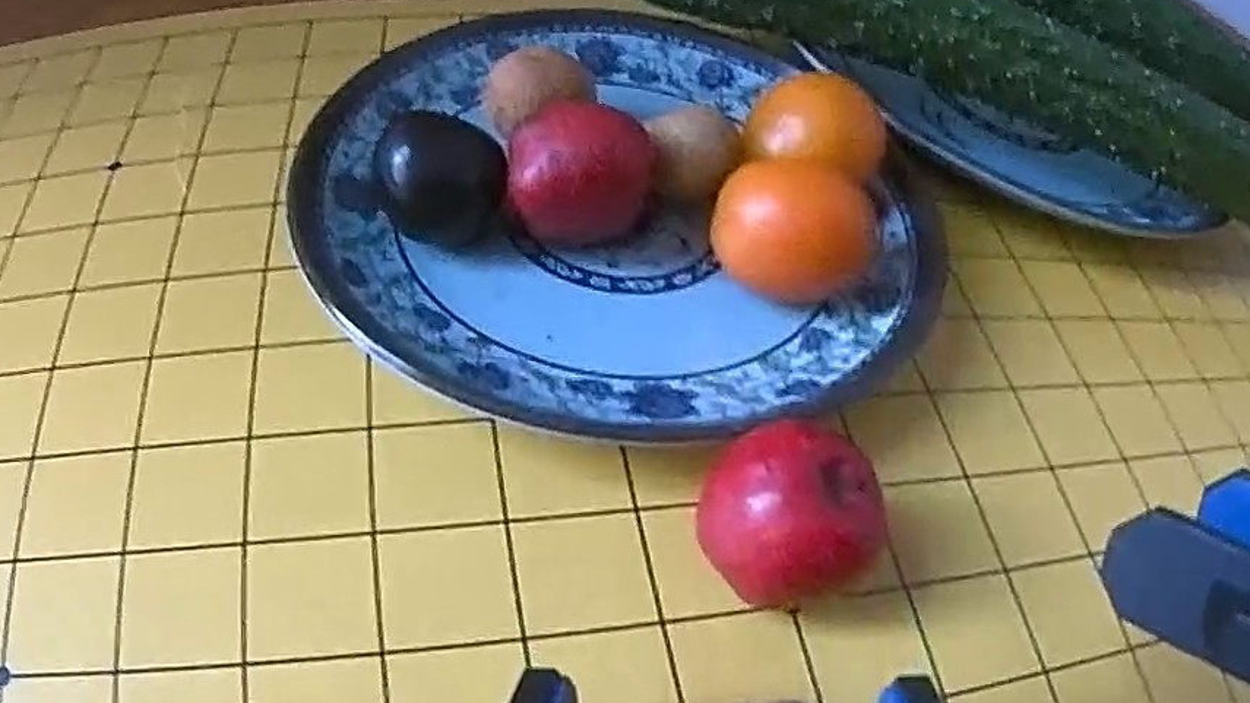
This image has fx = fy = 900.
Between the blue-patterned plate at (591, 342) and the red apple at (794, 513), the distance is 6.2 cm.
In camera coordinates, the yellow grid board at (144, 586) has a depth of 12.8 cm.
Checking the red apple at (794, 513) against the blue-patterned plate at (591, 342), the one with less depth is the red apple.
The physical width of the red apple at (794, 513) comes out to 3.0 cm.
